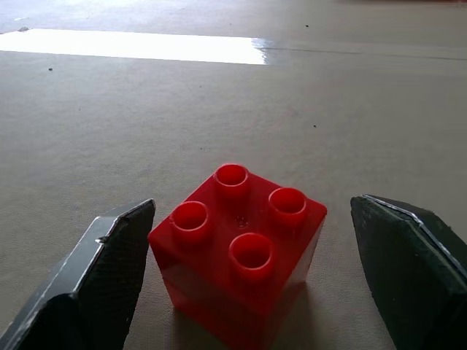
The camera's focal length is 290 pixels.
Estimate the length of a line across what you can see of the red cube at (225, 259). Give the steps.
Real span: about 4.6 cm
Opposite edges: (193, 318), (269, 181)
Span in the image = sqrt((269 - 193)^2 + (318 - 181)^2) = 157 px
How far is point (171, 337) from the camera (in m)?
0.08
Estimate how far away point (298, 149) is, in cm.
14.2
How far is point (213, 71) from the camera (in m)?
0.21
